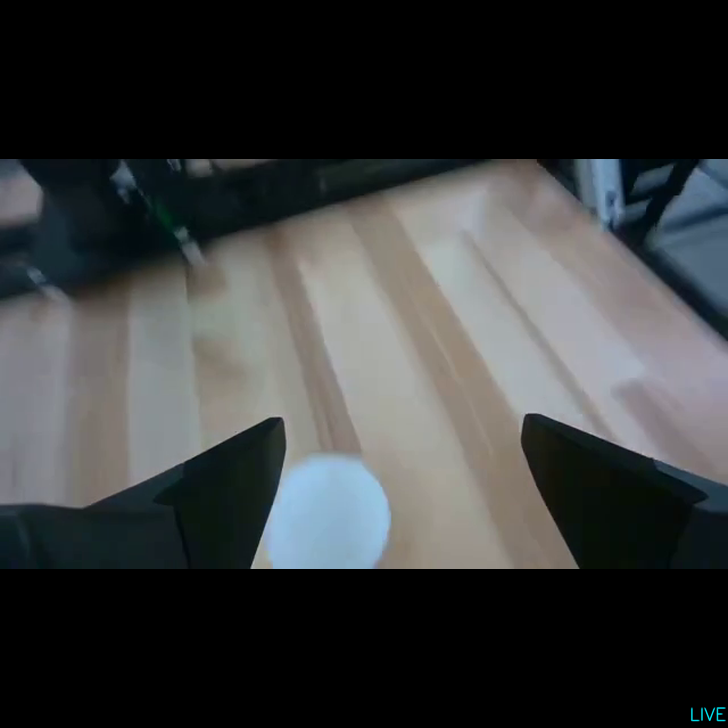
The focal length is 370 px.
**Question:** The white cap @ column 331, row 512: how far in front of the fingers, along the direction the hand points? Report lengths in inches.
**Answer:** 0.7 inches.

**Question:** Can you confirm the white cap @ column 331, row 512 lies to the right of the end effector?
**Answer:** no

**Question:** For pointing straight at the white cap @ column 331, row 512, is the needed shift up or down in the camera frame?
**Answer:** Down, in its own frame.

